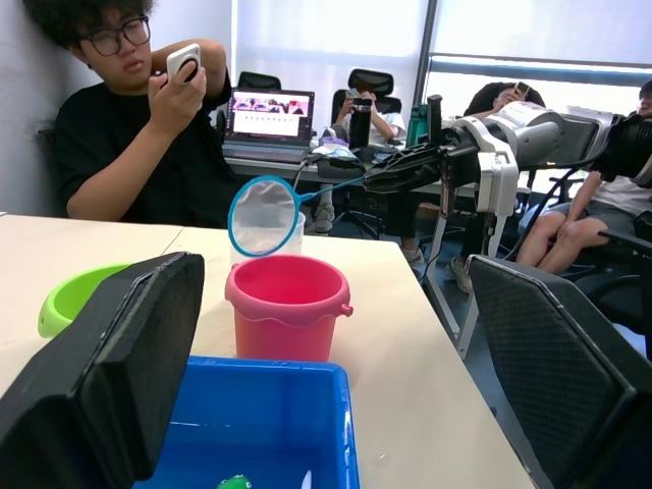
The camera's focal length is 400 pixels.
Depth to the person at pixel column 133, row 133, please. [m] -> About 0.885 m.
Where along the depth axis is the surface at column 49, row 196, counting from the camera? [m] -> Approximately 0.840 m.
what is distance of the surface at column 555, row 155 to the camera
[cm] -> 39.6 cm.
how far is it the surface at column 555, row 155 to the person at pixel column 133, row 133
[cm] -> Looks like 83.0 cm.
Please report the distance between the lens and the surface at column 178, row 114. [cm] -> It's roughly 78.9 cm from the lens.
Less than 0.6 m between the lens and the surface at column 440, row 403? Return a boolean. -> True
